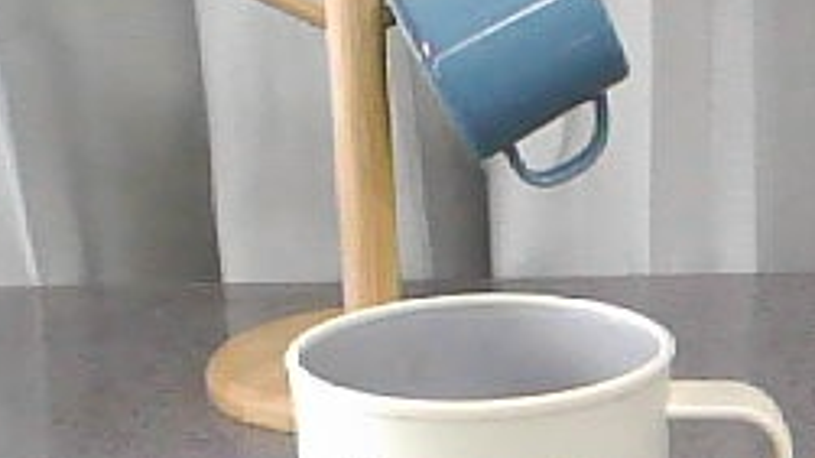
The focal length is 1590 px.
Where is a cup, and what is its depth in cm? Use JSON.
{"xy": [514, 47], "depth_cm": 56.1}
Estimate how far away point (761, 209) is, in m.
0.764
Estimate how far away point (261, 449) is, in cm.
56.3
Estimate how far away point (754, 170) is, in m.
0.757
